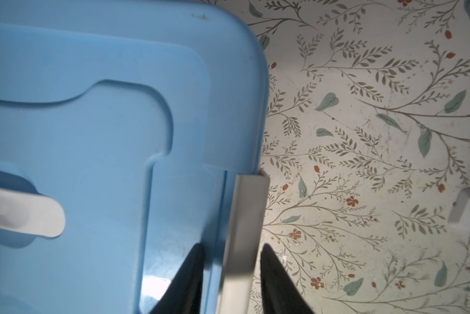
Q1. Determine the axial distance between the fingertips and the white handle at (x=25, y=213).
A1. Around 2 cm forward.

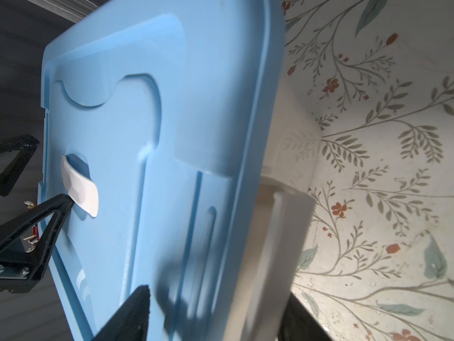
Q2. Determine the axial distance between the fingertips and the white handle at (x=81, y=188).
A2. Around 8 cm forward.

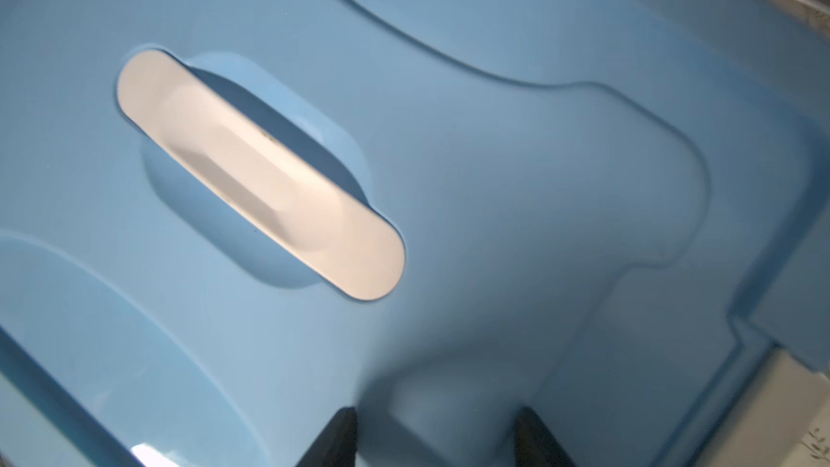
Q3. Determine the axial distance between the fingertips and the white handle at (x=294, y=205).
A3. Around 3 cm forward.

